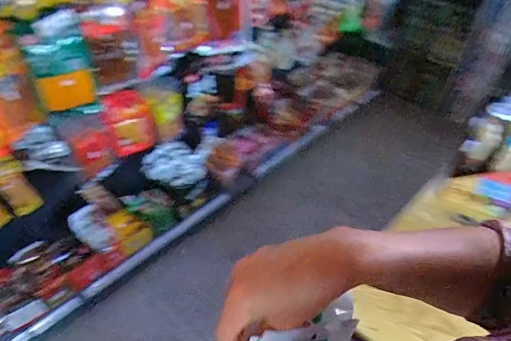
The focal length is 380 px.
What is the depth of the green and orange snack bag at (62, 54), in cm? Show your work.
Edge pixels: (44, 16), (73, 109)
Physical size ≈ 29.5 cm
Apparent size = √((73 − 44)² + (109 − 16)²) = 97 px
Distance from the camera = focal length × physical size / apparent size = 380 × 29.5 / 97 = 115.6 cm
